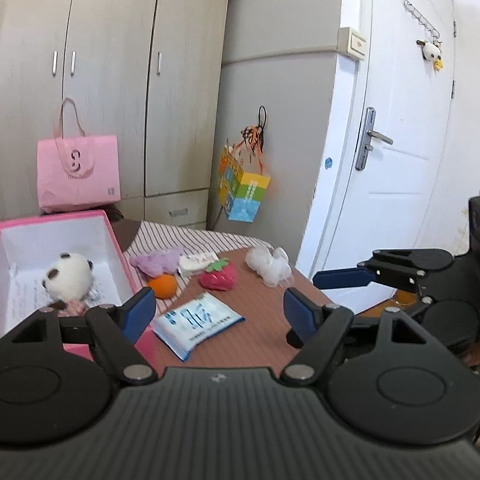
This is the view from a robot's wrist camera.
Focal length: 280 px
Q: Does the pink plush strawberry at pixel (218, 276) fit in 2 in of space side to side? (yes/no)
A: No
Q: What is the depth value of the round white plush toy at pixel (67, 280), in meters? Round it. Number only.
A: 0.35
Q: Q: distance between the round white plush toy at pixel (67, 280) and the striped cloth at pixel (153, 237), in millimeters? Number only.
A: 293
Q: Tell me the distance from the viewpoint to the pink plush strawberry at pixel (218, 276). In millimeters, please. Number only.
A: 468
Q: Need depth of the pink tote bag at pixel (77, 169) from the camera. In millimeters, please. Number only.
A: 894
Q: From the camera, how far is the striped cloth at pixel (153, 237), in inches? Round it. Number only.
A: 25
